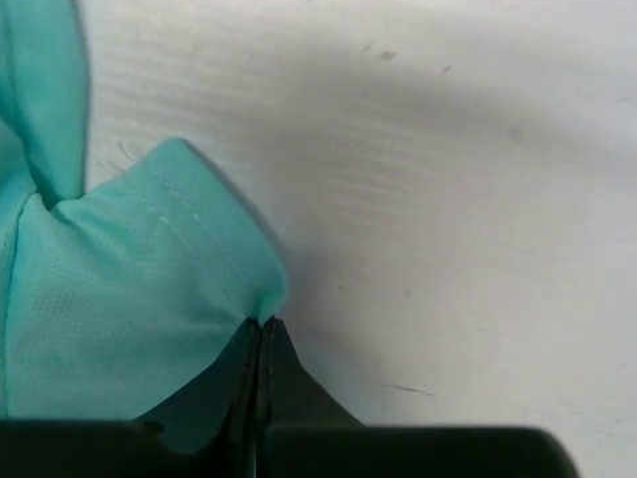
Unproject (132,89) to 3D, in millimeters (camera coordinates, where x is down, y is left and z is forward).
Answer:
(-35, 44, 124)

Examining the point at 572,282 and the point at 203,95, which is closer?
the point at 203,95

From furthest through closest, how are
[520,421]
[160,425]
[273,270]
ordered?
[520,421] → [273,270] → [160,425]

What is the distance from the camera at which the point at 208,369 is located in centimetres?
10.2

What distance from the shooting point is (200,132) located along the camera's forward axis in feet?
0.420

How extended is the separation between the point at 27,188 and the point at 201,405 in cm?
8.5

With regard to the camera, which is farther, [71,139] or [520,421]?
[520,421]

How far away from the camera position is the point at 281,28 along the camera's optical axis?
0.120 m

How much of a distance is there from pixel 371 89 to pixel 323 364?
7.9 centimetres

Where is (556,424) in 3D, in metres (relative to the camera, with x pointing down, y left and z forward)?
(0.059, -0.075, 0.166)

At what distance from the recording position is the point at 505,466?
0.032 meters

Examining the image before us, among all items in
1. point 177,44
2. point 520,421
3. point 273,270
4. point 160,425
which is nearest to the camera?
point 160,425

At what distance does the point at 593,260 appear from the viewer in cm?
14.3

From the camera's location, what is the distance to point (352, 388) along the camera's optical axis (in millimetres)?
159

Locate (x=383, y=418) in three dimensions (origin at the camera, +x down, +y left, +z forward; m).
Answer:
(0.057, -0.020, 0.164)

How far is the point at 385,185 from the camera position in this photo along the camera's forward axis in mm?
134

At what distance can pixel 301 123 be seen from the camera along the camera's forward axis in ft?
0.419

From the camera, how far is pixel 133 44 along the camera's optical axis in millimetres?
120

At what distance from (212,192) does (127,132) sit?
0.025 metres

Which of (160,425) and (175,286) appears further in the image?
(175,286)

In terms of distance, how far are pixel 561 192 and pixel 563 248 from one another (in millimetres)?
16

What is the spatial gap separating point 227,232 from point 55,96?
0.053m

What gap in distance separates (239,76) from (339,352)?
8.1 cm
